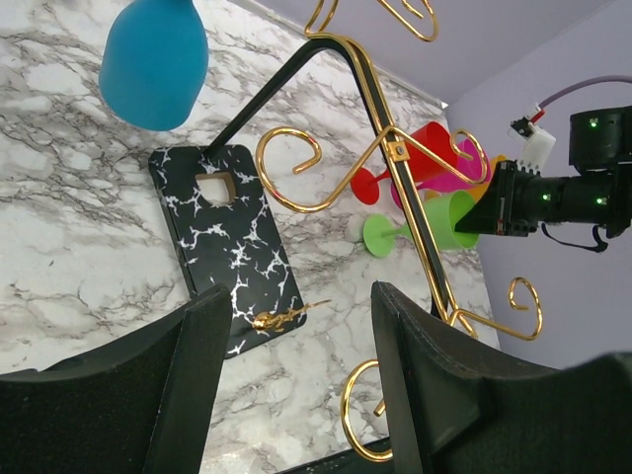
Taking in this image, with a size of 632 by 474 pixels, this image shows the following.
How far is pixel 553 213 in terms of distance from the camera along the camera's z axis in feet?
1.52

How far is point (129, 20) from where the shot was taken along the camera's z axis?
0.898 feet

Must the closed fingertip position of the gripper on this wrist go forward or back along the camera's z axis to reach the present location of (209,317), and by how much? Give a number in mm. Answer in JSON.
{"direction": "back", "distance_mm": 32}

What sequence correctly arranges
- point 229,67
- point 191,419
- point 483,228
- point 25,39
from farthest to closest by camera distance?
point 229,67, point 483,228, point 25,39, point 191,419

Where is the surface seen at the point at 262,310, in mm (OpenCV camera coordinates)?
(-71, 85, 482)

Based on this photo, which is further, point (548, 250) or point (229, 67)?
point (548, 250)

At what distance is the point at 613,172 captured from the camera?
1.368 ft

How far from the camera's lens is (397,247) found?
72.0 cm

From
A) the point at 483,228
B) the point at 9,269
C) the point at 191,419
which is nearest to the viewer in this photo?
the point at 191,419

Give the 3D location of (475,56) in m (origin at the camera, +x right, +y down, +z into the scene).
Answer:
(0.361, -0.429, 0.888)

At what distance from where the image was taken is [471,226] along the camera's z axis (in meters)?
0.56

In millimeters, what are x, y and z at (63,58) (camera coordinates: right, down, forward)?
(-292, -209, 437)

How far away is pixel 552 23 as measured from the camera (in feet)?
2.67

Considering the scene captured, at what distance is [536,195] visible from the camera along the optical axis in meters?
0.47

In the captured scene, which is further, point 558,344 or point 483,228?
point 558,344

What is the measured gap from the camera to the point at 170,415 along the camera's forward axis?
86 mm

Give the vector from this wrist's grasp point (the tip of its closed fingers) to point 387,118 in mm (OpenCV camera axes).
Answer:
(59, -113, 144)

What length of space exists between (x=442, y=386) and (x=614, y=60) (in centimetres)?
97.4

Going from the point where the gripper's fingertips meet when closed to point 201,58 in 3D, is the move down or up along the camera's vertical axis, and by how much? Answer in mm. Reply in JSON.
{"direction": "up", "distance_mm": 167}

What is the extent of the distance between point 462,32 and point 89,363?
944 millimetres

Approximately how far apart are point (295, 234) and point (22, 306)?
1.098 ft

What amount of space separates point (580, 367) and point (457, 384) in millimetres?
25

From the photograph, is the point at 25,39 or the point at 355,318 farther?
the point at 355,318

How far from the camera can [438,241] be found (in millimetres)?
556

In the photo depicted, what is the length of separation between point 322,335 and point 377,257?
18.8cm

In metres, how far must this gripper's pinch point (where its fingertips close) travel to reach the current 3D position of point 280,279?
0.37

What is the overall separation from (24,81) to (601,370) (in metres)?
0.53
